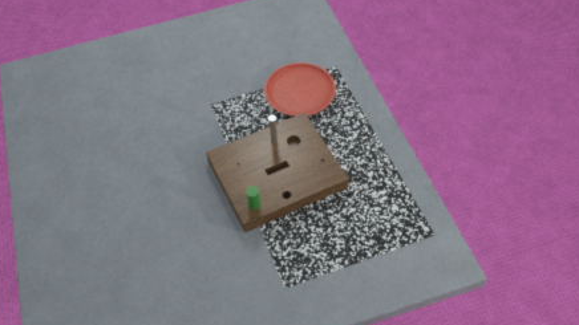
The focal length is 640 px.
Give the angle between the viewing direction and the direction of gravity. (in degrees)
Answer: Approximately 35°.
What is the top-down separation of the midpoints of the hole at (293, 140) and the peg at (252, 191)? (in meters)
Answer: Approximately 0.144 m.
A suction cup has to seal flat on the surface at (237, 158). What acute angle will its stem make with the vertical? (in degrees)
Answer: Approximately 0°.
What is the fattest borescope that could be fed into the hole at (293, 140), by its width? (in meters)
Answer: Approximately 0.024 m.
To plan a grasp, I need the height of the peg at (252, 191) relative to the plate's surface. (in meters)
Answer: Approximately 0.040 m.
